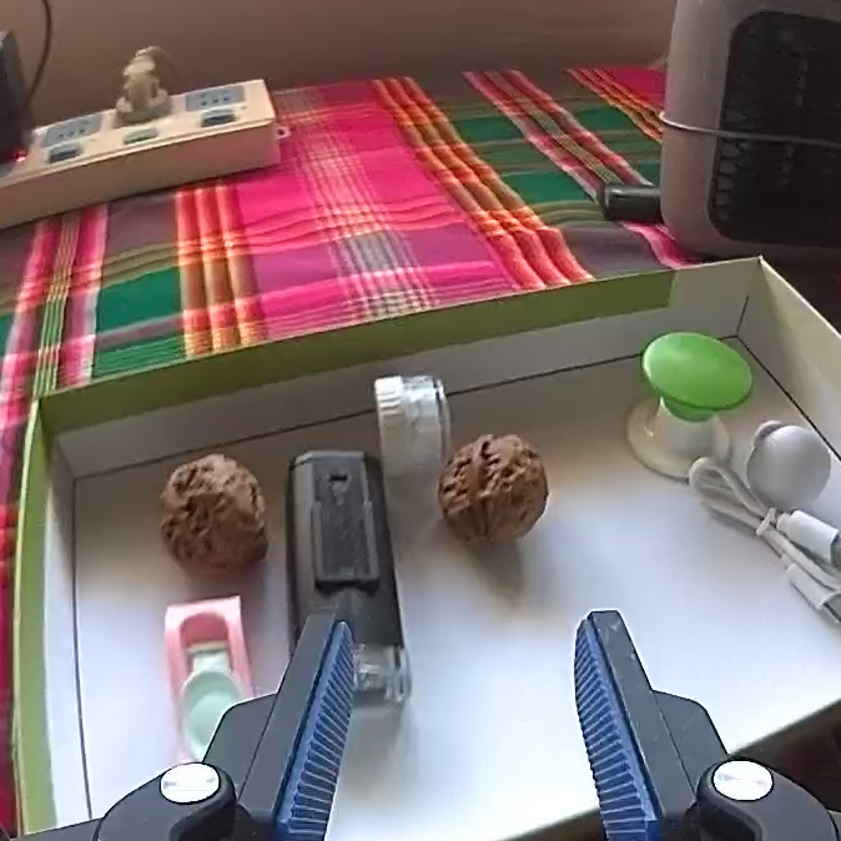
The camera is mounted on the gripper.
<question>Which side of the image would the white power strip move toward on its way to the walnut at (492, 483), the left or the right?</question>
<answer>right</answer>
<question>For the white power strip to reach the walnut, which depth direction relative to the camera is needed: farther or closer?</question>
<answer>closer</answer>
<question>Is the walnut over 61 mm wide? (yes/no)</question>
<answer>no</answer>
